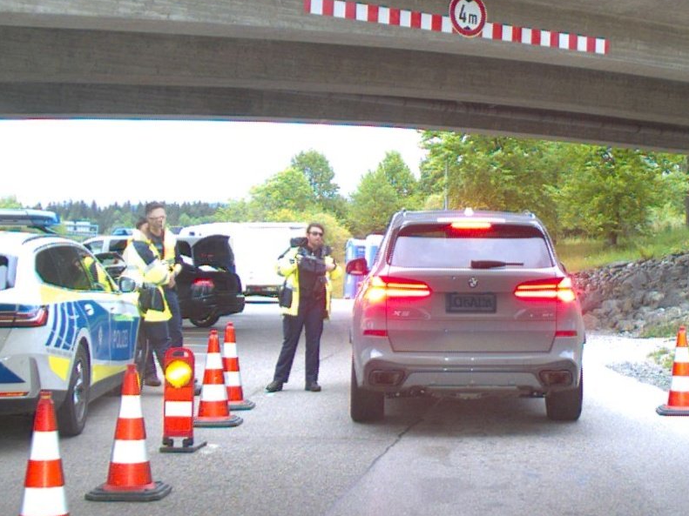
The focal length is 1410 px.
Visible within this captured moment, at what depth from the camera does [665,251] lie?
43.5 meters

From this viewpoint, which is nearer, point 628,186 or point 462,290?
point 462,290

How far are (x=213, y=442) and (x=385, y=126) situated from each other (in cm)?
2541

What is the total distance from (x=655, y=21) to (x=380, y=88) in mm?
6105

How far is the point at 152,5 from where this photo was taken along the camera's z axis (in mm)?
21606

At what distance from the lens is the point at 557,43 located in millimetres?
24697

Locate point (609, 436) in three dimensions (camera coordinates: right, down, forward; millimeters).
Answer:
(2088, 1352, 10993)

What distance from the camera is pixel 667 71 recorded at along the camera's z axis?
86.0ft

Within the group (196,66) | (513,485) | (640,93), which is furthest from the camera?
(640,93)

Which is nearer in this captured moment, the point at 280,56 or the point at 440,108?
the point at 280,56

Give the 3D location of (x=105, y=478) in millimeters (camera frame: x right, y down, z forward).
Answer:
(-1464, 1302, 9055)

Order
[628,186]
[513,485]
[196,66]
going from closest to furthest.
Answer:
[513,485] → [196,66] → [628,186]

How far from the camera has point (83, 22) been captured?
21.5 metres

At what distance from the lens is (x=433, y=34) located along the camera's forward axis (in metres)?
23.6

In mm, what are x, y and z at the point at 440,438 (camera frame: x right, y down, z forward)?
(755, 1356, 11104)

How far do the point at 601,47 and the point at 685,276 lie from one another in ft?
35.2

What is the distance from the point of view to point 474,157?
50.8 metres

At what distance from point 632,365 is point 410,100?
55.3ft

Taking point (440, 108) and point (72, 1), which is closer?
point (72, 1)

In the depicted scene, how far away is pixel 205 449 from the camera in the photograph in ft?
34.8

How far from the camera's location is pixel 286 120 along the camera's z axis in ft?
111

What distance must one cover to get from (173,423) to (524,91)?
69.7 ft

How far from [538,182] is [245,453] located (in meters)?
42.5
